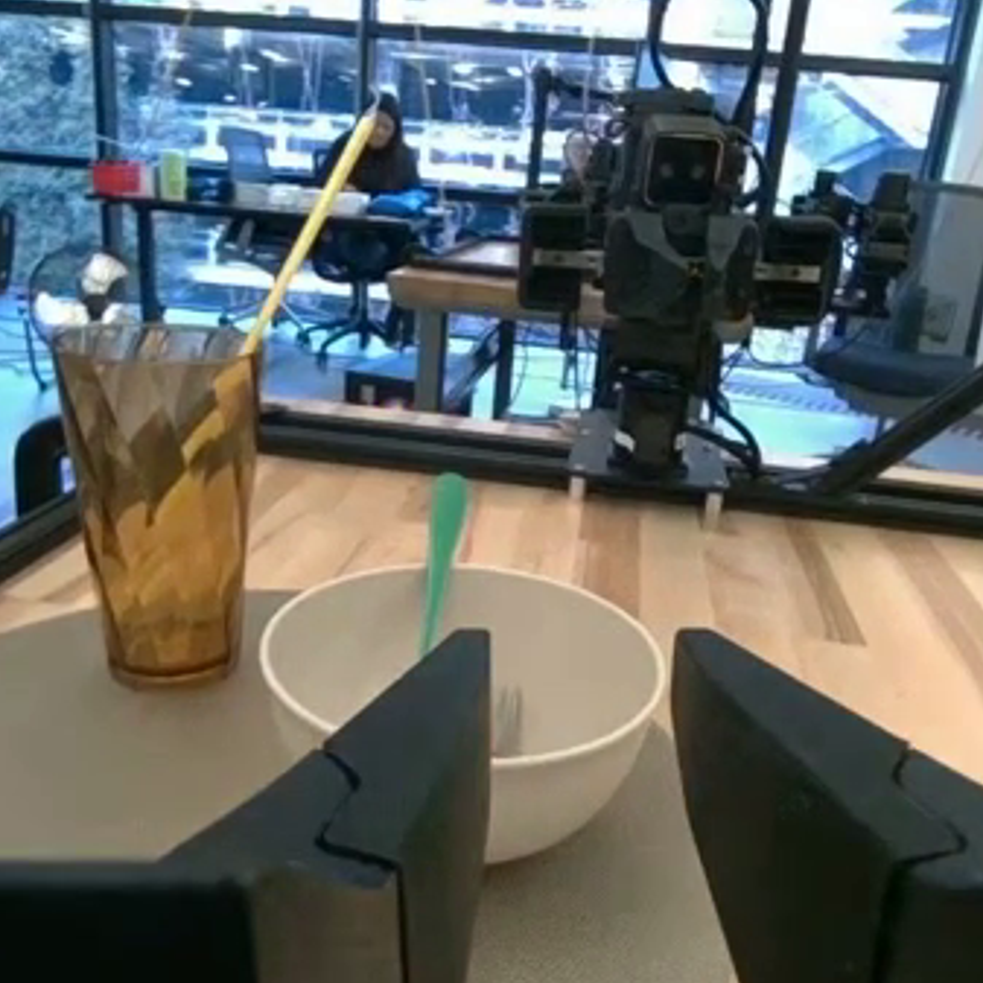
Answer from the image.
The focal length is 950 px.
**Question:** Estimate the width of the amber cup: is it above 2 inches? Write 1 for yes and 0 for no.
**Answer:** 1

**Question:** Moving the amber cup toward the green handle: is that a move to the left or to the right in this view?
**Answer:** Right

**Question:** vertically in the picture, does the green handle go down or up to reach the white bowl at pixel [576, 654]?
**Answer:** Down

